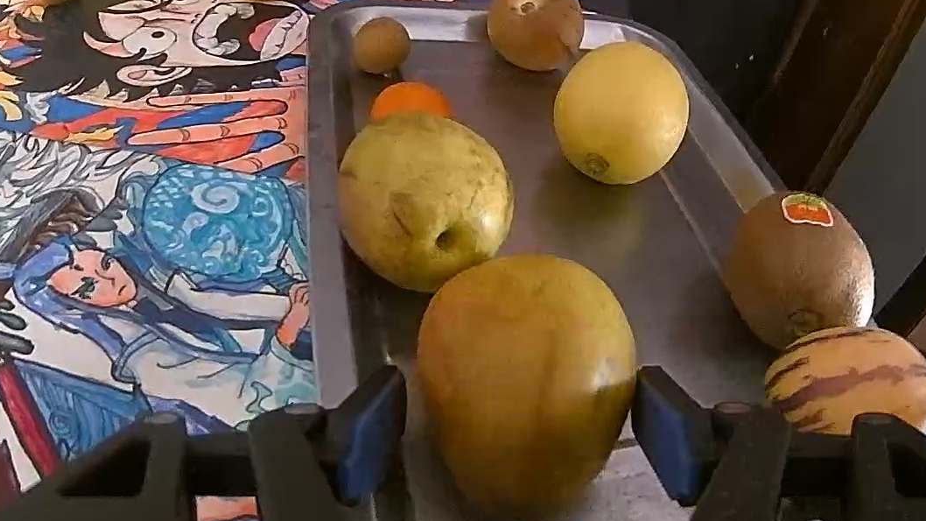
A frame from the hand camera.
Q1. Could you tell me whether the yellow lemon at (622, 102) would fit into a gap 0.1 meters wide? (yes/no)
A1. yes

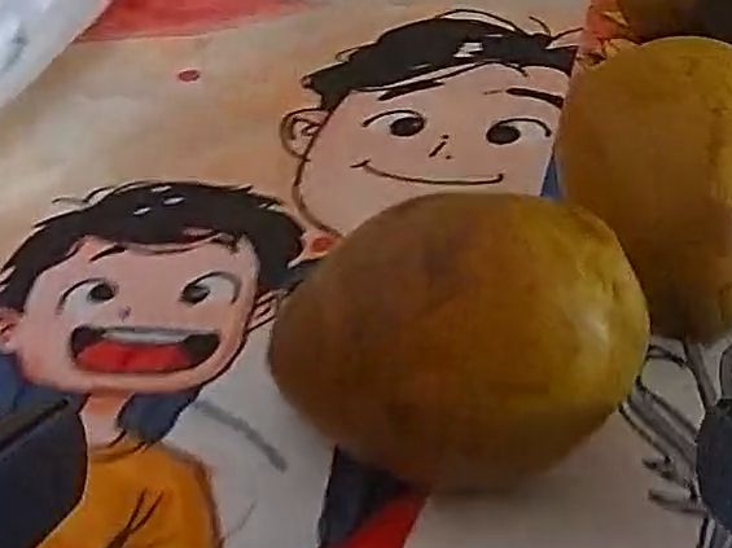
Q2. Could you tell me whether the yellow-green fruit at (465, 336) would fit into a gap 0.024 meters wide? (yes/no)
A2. no

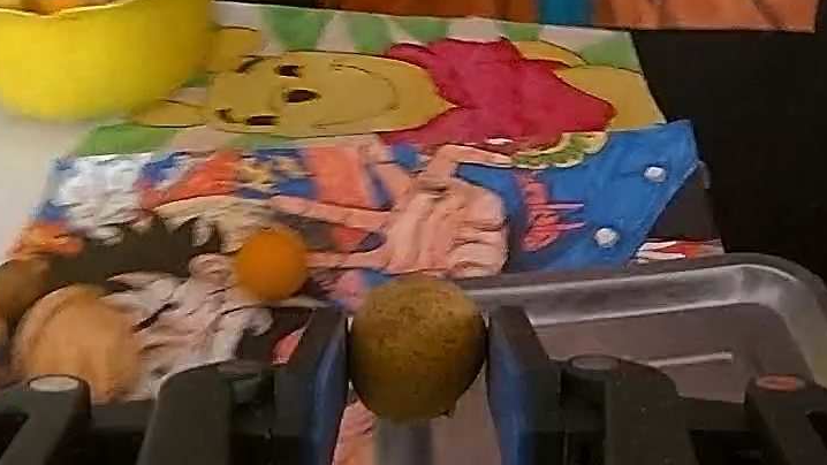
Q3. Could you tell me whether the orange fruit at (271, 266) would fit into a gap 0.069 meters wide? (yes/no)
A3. yes

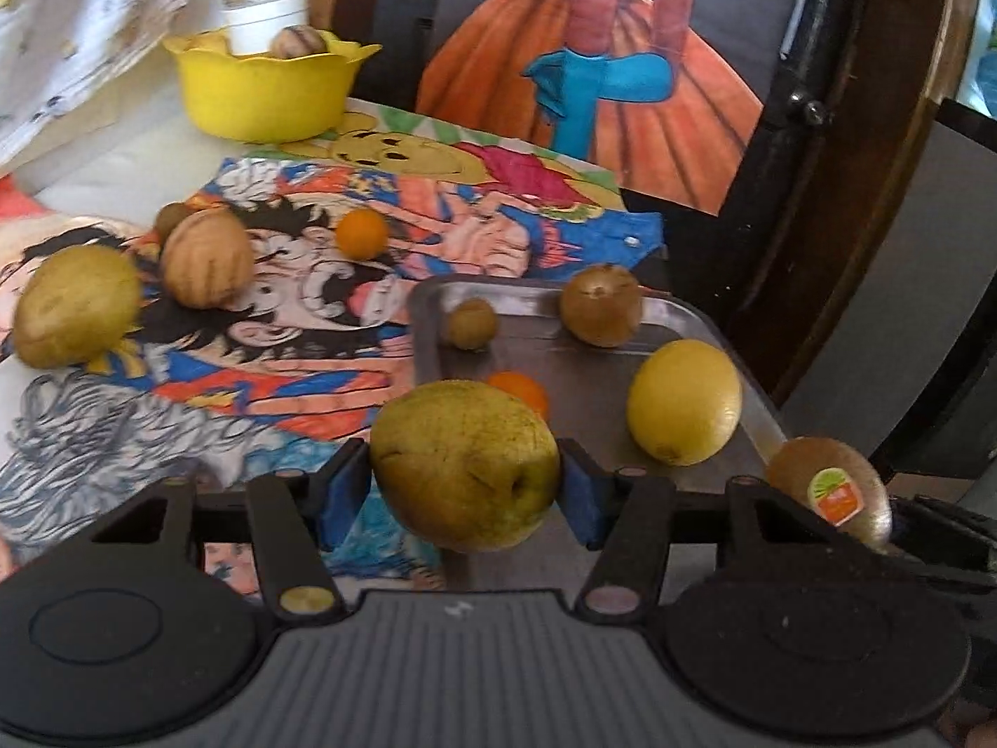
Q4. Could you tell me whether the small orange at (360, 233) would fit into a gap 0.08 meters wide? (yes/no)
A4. yes

